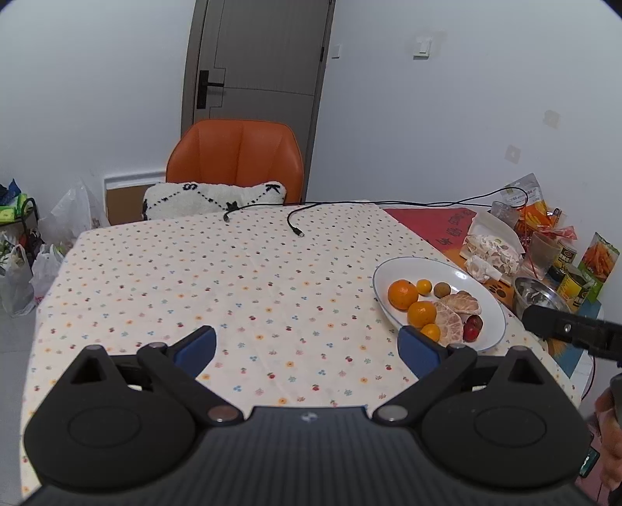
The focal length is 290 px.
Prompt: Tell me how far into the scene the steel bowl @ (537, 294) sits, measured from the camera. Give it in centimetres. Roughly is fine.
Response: Around 43 cm

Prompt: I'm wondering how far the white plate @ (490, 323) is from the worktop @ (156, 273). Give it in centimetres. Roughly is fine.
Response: Around 49 cm

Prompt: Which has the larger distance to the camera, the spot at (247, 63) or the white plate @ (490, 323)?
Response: The spot at (247, 63)

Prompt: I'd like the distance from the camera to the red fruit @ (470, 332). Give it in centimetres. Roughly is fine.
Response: Around 33 cm

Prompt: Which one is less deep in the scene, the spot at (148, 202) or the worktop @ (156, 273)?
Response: The worktop @ (156, 273)

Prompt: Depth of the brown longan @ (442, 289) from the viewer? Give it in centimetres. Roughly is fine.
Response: Around 41 cm

